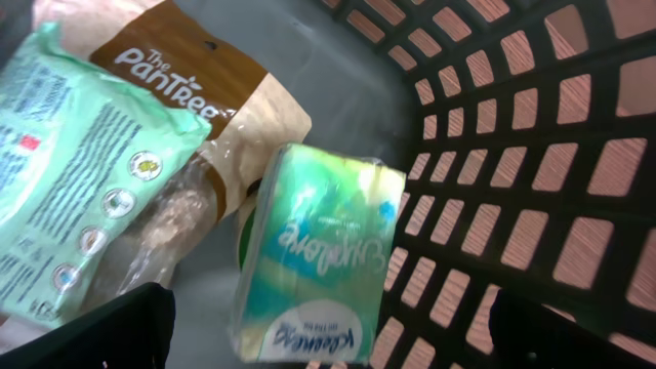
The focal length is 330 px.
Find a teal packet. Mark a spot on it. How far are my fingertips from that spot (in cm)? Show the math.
Where the fingertips would meet: pixel (325, 303), depth ≈ 9.5 cm
Teal packet: pixel (329, 198), depth ≈ 11.4 cm
Forward = object depth − fingertip depth = 11.4 − 9.5 = 1.9 cm
Right of the fingertips ≈ 0.1 cm
Down from the fingertips ≈ -2.9 cm
Distance = √(forward² + right² + down²) = √(1.9² + 0.1² + (-2.9)²) = 3.5 cm
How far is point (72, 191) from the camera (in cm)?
13.8
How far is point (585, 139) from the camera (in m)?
0.138
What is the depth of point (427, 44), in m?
0.200
